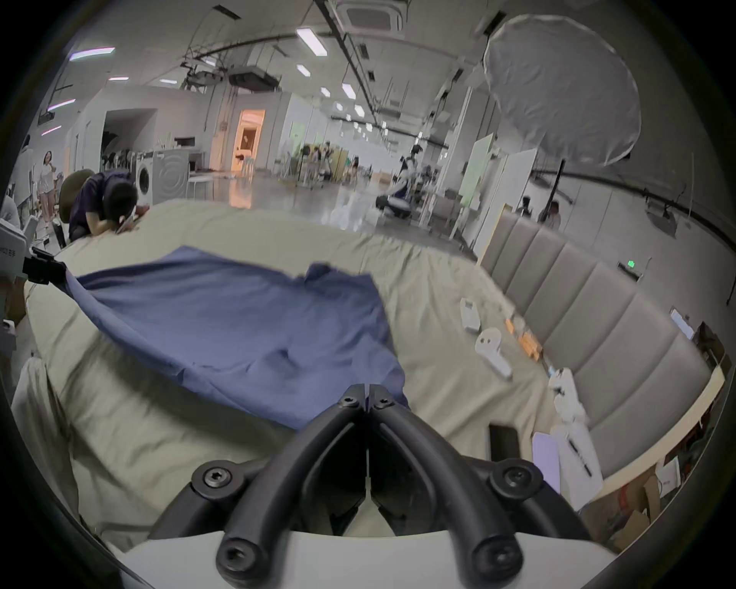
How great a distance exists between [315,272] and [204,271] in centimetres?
28.5

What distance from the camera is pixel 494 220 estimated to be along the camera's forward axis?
8.709 feet

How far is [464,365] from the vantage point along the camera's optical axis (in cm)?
42.3

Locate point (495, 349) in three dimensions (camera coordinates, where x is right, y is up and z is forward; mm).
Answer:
(295, -126, 441)

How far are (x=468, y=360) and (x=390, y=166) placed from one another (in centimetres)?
692.8

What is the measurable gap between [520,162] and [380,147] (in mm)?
5108

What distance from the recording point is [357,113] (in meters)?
5.476

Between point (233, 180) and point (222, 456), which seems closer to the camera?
point (222, 456)

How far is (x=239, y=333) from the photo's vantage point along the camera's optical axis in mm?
335

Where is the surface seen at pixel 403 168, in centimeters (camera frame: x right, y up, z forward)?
(64.7, 236.0, 358.9)

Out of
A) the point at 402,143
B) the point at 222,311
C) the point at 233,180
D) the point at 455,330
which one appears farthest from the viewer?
the point at 402,143

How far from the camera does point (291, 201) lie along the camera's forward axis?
11.445 feet

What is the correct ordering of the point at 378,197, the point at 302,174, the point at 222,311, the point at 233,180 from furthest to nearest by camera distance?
the point at 302,174
the point at 233,180
the point at 378,197
the point at 222,311

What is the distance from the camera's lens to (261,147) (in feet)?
17.805

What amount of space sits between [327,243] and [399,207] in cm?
342.9

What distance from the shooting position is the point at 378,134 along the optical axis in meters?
5.787

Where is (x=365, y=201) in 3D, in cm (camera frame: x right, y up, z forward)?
(-5.8, 218.2, 481.8)

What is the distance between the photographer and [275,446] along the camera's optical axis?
0.705 ft

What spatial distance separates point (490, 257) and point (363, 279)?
752 mm

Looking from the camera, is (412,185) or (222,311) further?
(412,185)

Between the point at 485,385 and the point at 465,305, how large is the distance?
0.302m

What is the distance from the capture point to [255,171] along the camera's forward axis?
579.0 cm

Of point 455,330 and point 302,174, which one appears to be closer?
point 455,330
